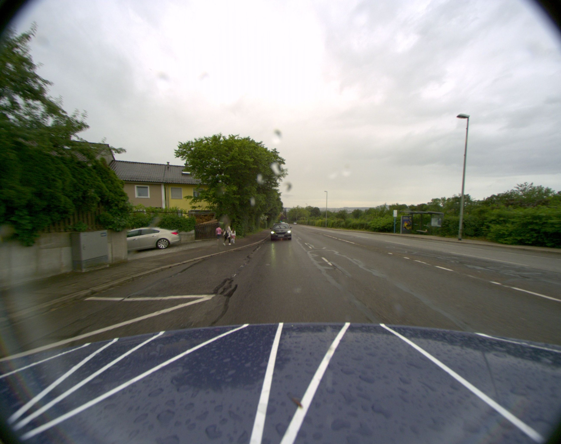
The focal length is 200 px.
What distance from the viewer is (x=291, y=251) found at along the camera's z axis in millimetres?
11319

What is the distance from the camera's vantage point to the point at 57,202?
16.8 ft

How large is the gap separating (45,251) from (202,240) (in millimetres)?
10232

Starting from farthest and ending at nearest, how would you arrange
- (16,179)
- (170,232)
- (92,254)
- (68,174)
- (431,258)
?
(170,232), (431,258), (92,254), (68,174), (16,179)

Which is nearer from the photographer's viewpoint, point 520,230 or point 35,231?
point 35,231

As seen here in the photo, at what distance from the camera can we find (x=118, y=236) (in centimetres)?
733

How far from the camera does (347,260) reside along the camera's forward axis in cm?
838

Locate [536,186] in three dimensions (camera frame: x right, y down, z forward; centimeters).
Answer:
(8095, -1185, 6267)

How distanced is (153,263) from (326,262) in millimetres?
7065

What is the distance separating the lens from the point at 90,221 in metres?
6.48

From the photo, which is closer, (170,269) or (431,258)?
(170,269)

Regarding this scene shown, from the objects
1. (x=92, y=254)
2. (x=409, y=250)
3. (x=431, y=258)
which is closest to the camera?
(x=92, y=254)

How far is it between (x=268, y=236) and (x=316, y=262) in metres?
14.7

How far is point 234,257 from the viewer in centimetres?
987

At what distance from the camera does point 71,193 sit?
5739 millimetres

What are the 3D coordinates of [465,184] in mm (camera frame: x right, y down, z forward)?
(15270, -3257, 16364)

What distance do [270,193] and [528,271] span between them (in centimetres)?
2584

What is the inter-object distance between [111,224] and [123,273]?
183 centimetres

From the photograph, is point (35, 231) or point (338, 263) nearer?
point (35, 231)

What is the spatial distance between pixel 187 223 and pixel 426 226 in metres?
25.6

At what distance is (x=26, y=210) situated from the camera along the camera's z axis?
4675mm

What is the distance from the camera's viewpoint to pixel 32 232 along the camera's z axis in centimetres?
488

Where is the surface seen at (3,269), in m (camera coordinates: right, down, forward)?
(-6.45, 1.04, 4.56)
